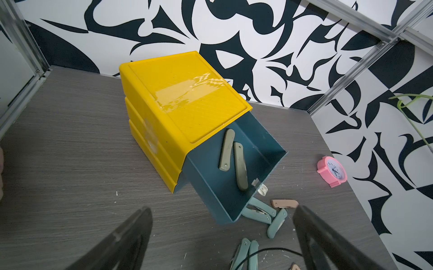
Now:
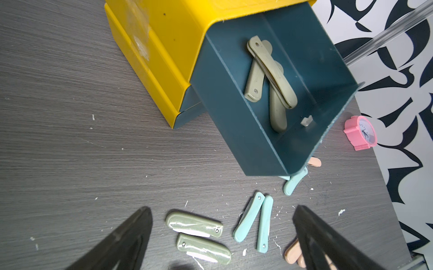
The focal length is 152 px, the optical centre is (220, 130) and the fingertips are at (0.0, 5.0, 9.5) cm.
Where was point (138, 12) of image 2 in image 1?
[152, 134]
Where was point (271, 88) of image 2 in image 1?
[235, 160]
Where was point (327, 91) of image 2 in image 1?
[272, 156]
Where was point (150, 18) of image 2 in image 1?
[159, 139]
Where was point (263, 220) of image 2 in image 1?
[251, 264]
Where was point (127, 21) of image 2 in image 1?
[144, 133]
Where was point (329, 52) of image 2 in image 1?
[266, 134]
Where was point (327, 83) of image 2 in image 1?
[271, 151]
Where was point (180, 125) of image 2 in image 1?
[178, 189]
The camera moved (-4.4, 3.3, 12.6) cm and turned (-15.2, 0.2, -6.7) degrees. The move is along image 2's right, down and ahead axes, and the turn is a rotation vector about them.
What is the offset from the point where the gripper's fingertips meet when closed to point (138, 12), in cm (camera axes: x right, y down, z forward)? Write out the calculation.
Same point in image 1: (152, 134)
Lens distortion: small, but non-square pixels can throw off triangulation
Depth by eye ~ 16.6 cm
Right of the camera ~ -9.0 cm
Down from the camera ~ -12.1 cm
Offset = (right, down, depth) - fingertips = (-9.0, -12.1, 16.6) - (0.0, 5.0, 9.5) = (-9.0, -17.1, 7.1) cm
If I closed now, would that point be between the fingertips? no
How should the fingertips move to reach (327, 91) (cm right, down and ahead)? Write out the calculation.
Same point in image 1: (272, 156)
Lens distortion: small
Without the rotation = (272, 156) rotated by (15.2, -0.2, 6.7) degrees = (270, 121)
Parallax in x = 270 - 327 = -57 px
Pixels from centre = 270 - 220 = 50 px
Depth = (focal length * move right - pixels from centre * move ahead) / parallax = (152 * (-4.4) - 50 * 12.6) / (-57) = (-668.8 - 630) / (-57) = -1298.8 / (-57) = 22.8 cm
Right of the camera ~ 16.1 cm
Down from the camera ~ -5.4 cm
Offset = (right, down, depth) - fingertips = (16.1, -5.4, 22.8) - (0.0, 5.0, 9.5) = (16.1, -10.4, 13.3) cm
If I closed now, would that point be between the fingertips? no
